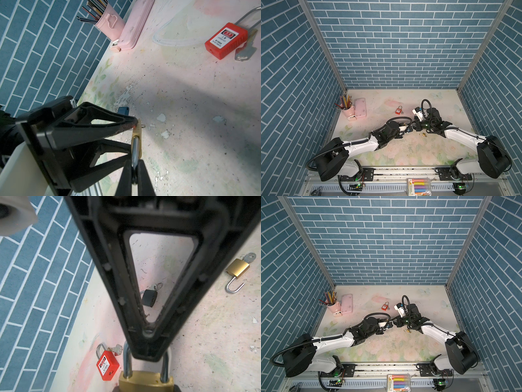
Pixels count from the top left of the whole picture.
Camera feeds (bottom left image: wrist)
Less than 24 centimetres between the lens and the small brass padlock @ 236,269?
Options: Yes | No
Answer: Yes
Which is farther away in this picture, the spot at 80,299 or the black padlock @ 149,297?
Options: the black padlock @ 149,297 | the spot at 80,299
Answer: the spot at 80,299
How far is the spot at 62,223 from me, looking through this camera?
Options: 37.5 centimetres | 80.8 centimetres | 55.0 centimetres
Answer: 55.0 centimetres
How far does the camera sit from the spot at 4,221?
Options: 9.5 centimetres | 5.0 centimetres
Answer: 9.5 centimetres
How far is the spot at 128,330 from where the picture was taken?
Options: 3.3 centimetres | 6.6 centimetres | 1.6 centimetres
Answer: 6.6 centimetres
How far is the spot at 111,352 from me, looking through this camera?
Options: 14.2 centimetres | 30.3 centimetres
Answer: 30.3 centimetres
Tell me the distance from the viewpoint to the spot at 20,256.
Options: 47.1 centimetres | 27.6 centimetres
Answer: 47.1 centimetres
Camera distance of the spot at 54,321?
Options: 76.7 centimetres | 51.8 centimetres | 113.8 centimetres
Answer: 51.8 centimetres
